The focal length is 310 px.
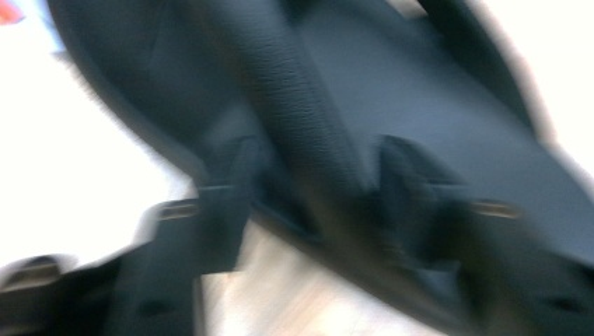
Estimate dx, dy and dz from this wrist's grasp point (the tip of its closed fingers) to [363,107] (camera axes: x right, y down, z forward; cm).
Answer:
(2.8, -2.6, 4.4)

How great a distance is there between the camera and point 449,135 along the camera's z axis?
0.508 ft

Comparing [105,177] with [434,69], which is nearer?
[105,177]

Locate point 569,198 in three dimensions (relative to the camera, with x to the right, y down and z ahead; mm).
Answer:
(143, 16, 158)

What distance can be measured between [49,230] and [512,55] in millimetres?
247

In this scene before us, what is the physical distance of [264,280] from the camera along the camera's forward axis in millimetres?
141

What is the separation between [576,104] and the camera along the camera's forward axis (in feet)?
0.54

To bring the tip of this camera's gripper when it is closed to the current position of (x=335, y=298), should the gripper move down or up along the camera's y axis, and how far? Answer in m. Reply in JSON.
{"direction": "down", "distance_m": 0.066}

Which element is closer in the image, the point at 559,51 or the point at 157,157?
the point at 157,157

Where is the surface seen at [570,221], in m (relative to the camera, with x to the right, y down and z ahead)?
(0.141, 0.028, 0.155)

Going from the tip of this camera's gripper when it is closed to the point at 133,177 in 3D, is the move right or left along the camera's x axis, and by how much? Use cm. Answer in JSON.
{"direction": "left", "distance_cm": 8.1}

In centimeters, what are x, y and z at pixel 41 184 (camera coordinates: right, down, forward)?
(-11.6, 0.7, 13.7)

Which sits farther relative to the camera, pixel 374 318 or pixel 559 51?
pixel 559 51

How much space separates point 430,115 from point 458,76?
0.03 meters

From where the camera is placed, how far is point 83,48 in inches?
4.94

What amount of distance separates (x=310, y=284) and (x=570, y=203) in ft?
0.47

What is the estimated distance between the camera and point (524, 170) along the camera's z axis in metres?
0.16

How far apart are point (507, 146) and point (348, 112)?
0.09 meters

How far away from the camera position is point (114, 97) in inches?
5.10

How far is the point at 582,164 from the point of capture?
0.16 m

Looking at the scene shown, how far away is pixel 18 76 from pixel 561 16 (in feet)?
0.93

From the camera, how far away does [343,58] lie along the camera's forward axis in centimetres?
15.5

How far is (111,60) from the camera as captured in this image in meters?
0.13

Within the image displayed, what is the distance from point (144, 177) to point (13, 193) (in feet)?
0.19

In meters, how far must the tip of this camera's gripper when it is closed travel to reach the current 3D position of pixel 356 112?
0.06
